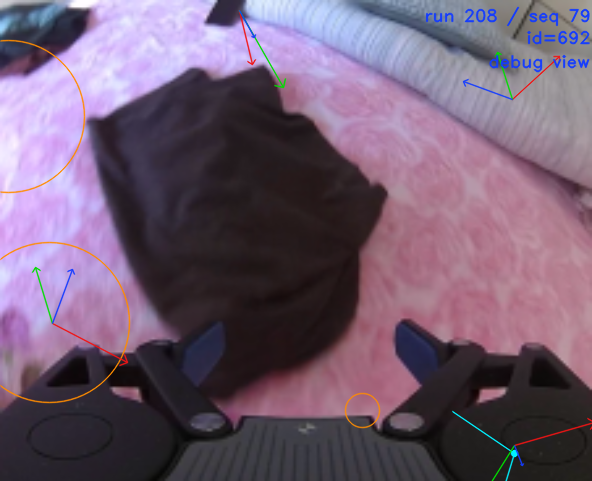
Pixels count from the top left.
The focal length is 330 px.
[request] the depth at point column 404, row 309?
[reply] 37.2 centimeters
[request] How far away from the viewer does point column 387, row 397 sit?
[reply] 31.3 centimeters
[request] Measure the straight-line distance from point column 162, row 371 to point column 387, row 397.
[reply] 29.6 centimeters
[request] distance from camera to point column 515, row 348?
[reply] 36.8 centimeters
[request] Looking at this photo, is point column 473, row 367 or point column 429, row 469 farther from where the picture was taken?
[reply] point column 473, row 367
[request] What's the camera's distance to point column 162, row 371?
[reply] 7.9 centimeters
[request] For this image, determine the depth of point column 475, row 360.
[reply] 8.1 centimeters
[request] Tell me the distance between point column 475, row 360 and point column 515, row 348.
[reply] 39.1 centimeters
